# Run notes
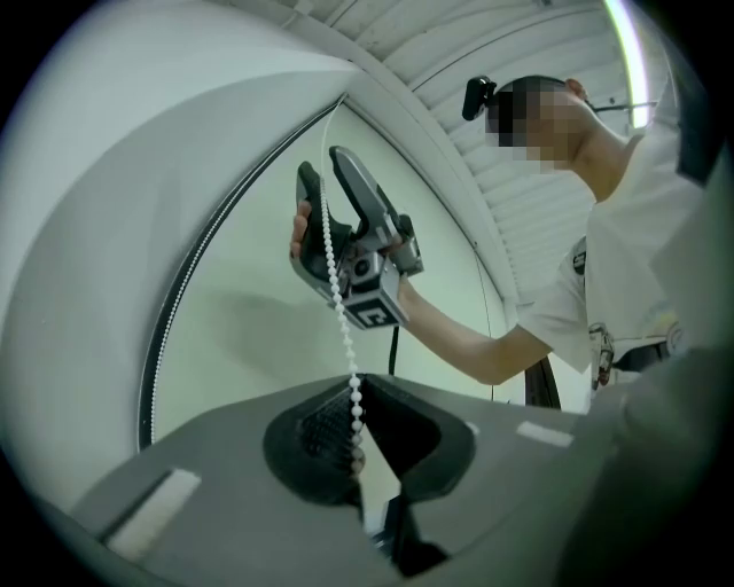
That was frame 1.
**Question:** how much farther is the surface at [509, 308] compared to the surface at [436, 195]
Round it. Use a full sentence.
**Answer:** Along the optical axis, the surface at [509, 308] lies beyond the surface at [436, 195] by 126 centimeters.

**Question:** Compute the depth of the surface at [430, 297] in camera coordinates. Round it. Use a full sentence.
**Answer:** From where the picture was taken, the surface at [430, 297] is about 61 centimeters away.

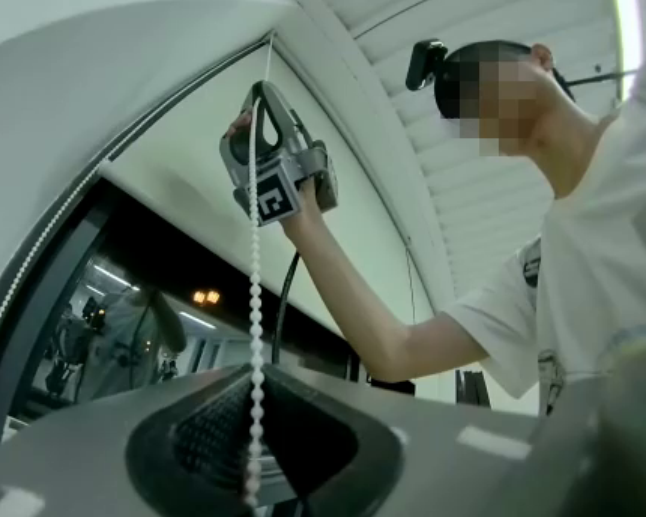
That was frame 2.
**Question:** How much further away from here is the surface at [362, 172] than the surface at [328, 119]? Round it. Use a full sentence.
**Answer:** Depth-wise, the surface at [362, 172] exceeds the surface at [328, 119] by 24 centimeters.

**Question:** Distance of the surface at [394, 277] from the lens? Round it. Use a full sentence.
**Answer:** The camera sees the surface at [394, 277] at a depth of 132 centimeters.

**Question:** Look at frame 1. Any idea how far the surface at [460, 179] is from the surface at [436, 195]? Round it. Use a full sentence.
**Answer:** The vector from the surface at [460, 179] to the surface at [436, 195] has a length of 23 centimeters.

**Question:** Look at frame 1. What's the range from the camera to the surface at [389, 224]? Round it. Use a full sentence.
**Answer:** The scene depth at the surface at [389, 224] is 18 centimeters.

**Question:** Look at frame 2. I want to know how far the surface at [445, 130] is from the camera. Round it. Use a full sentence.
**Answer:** The surface at [445, 130] sits 138 centimeters from the camera.

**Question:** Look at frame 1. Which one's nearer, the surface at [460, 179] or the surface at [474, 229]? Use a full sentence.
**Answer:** Checking the surface at [460, 179] against the surface at [474, 229], the one with less depth is the surface at [460, 179].

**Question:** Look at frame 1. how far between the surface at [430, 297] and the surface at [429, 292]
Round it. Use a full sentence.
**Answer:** In the real scene, the surface at [430, 297] and the surface at [429, 292] are separated by 2 centimeters, point to point.

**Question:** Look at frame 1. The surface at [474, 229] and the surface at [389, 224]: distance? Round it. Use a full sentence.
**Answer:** Between the surface at [474, 229] and the surface at [389, 224], the distance is 161 centimeters.

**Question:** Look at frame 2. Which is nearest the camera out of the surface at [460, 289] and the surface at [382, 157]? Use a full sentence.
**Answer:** Between the surface at [382, 157] and the surface at [460, 289], the nearer to the camera turns out to be the surface at [382, 157].

